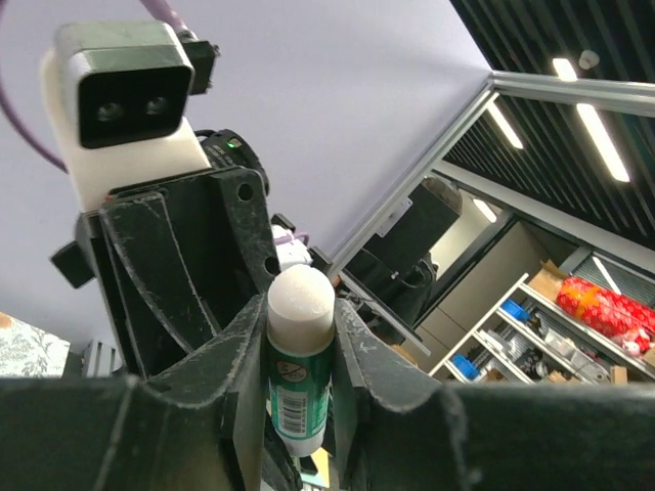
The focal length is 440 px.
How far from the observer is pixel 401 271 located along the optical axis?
1.079 m

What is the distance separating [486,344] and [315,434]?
14.356ft

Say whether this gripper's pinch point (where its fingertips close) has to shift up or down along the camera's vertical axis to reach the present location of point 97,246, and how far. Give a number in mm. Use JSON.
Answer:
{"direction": "up", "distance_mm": 20}

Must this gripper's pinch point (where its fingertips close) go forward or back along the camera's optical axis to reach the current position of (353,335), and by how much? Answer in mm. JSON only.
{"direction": "back", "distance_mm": 42}

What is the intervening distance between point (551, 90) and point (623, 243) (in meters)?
4.158

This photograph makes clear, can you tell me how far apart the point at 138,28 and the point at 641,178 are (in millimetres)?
3936

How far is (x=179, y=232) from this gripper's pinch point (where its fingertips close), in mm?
60

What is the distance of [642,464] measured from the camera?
0.031 meters

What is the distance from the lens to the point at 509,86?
87.2 cm

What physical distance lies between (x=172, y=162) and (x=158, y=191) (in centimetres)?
2.3

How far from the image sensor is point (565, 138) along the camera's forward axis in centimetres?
358.6

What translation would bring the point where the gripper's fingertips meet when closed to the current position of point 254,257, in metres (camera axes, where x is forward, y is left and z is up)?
(0.033, 0.021, 0.015)

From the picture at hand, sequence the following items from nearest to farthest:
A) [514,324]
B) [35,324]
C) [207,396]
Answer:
1. [207,396]
2. [35,324]
3. [514,324]

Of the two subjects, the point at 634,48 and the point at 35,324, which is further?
the point at 634,48

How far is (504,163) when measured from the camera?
188.90 inches

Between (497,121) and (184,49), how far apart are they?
445.1cm

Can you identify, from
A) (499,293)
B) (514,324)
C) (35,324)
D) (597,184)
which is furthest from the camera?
(499,293)

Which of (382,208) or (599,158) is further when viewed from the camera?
(599,158)

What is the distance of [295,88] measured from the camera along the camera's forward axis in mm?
793

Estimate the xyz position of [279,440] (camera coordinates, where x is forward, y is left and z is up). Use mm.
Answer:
(152, 17, -68)

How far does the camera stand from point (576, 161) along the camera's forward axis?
3741 millimetres

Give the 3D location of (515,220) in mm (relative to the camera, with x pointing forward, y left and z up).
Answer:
(4765, -1990, 265)

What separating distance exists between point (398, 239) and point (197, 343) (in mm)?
946

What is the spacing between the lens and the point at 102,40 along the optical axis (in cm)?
14.3

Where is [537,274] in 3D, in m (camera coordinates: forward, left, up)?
(4.246, -1.987, -0.278)

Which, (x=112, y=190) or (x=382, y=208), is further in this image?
(x=382, y=208)

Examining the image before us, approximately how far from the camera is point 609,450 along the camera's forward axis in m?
0.031
